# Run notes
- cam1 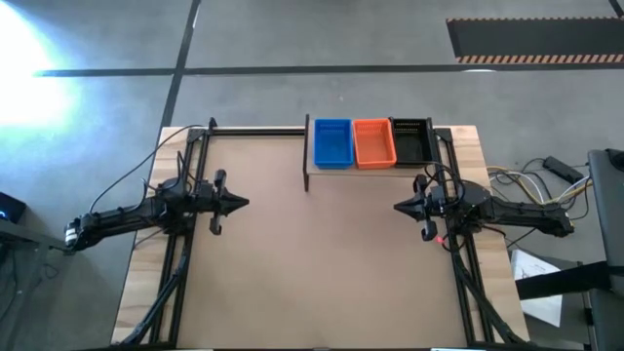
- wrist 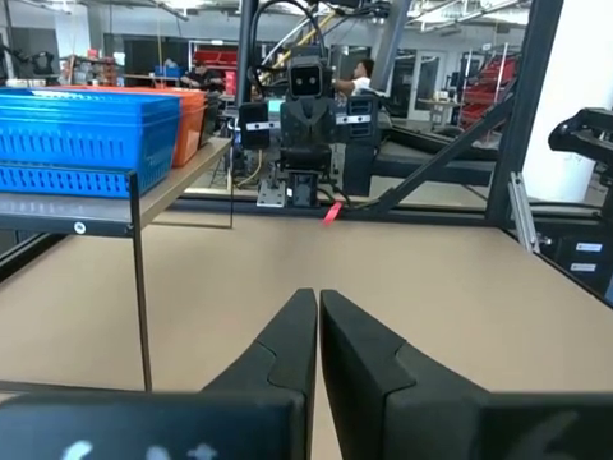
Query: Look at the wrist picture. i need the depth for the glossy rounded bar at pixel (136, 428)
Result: 34 mm.
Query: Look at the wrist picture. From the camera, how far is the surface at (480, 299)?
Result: 477 mm.
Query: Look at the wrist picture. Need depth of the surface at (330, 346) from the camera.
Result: 88 mm.
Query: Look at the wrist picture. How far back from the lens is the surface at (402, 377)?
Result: 62 mm.
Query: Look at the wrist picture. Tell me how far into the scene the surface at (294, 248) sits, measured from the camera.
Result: 543 mm.
